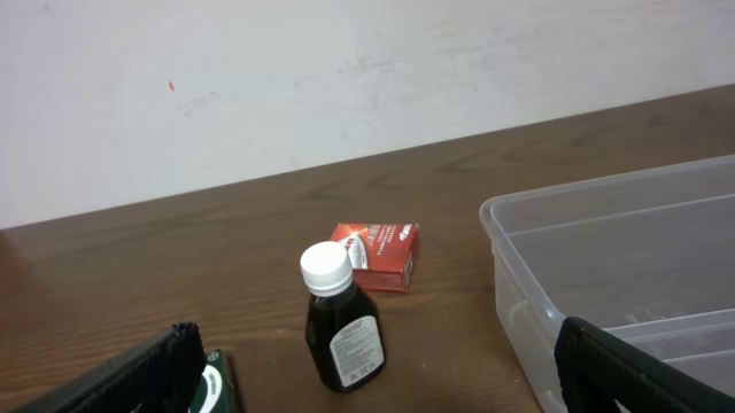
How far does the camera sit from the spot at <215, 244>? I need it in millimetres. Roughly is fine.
Roughly 461mm.
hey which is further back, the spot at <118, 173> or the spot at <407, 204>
The spot at <118, 173> is the more distant one.
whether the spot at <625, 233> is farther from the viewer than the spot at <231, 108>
no
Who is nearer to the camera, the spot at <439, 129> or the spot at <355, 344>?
the spot at <355, 344>
